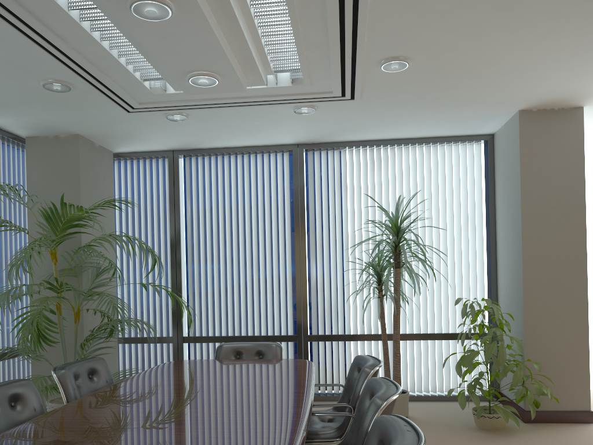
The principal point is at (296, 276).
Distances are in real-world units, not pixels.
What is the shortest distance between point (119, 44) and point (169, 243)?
3080 millimetres

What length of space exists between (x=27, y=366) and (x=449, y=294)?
16.1 ft

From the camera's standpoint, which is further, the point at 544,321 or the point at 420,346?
the point at 420,346

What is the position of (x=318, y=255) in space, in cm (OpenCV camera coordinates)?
(27, -26, 613)

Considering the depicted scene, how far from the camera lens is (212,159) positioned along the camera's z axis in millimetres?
6255

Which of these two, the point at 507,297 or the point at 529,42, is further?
the point at 507,297

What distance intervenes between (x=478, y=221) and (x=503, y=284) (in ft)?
2.72

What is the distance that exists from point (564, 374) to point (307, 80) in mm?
3648

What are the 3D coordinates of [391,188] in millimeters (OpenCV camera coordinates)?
(1128, -1051, 6045)

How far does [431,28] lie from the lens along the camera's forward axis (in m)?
3.26

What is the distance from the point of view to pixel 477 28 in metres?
3.28

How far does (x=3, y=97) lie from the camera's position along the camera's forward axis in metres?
4.28

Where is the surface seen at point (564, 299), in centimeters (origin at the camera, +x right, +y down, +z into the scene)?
(259, 22, 493)

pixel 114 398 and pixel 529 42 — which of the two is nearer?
pixel 114 398

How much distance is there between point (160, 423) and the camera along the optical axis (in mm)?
2588

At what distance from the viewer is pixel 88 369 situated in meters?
4.02

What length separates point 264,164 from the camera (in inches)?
244

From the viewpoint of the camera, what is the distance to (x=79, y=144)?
5.41m

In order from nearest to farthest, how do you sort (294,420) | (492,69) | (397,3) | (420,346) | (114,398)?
(294,420) < (397,3) < (114,398) < (492,69) < (420,346)

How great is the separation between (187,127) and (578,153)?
3.87 meters

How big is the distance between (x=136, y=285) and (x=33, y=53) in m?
3.34

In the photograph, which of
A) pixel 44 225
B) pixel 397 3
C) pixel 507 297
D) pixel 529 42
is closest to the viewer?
pixel 397 3

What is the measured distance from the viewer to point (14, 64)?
3.65m
